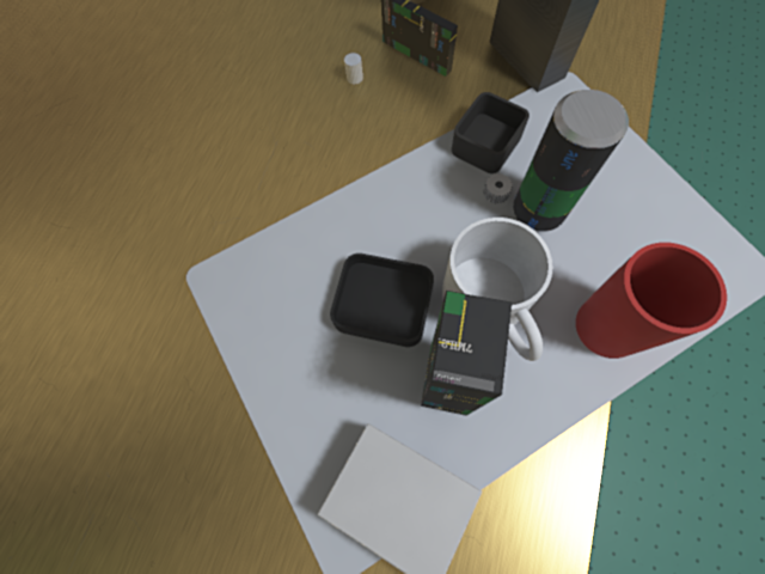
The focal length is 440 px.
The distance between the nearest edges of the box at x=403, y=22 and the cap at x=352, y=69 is 0.054m.
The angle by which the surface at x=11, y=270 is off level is 0 degrees.
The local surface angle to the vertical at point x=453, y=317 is 90 degrees.
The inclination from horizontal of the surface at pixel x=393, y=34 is 90 degrees.
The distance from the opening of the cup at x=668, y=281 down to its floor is 0.098m.
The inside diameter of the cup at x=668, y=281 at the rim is 0.060m.
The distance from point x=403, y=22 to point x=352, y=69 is 0.077m.
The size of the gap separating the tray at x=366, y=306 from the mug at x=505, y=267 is 0.009m.
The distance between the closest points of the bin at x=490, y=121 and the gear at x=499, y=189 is 0.010m.
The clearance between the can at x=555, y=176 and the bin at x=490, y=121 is 0.033m.
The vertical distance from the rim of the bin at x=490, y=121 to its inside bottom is 0.028m.
